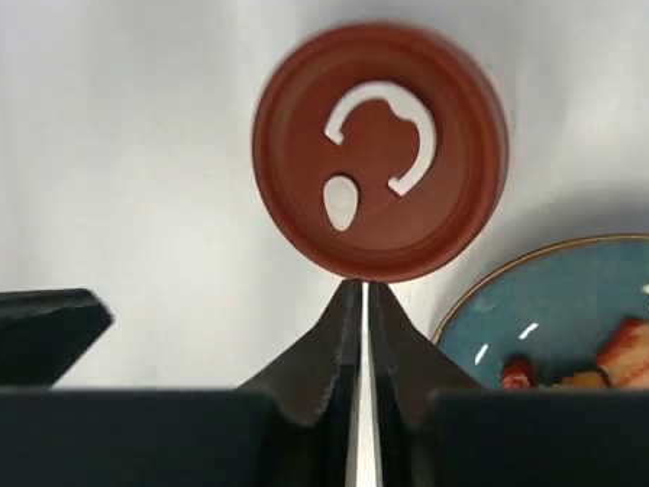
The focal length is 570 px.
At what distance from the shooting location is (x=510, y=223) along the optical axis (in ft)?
0.94

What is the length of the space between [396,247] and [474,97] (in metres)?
0.07

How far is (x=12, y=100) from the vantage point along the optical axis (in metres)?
0.40

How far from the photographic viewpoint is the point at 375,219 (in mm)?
246

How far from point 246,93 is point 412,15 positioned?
105mm

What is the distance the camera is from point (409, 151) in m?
0.23

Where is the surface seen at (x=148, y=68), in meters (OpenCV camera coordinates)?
(-0.106, -0.106, 0.347)

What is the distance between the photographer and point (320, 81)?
23.8cm

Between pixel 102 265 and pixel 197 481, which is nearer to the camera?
pixel 197 481

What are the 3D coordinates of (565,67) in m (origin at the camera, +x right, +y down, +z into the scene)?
(0.112, -0.082, 0.252)

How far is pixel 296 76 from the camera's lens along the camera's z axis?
24.1 centimetres

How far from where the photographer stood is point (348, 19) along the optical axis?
287 millimetres

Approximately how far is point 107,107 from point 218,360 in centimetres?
18.1

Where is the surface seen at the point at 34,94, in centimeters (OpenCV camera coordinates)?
(-19.5, -10.0, 39.2)

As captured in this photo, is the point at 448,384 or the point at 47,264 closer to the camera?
the point at 448,384

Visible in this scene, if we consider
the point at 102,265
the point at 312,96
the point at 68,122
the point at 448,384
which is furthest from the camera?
the point at 102,265

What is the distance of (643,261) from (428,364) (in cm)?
20.0

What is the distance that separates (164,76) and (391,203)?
0.598ft

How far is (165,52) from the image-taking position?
1.112ft

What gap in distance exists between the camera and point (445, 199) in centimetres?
23.1

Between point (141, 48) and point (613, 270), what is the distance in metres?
0.29

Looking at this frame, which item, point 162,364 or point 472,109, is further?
point 162,364

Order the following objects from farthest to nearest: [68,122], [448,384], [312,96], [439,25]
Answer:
[68,122], [439,25], [312,96], [448,384]
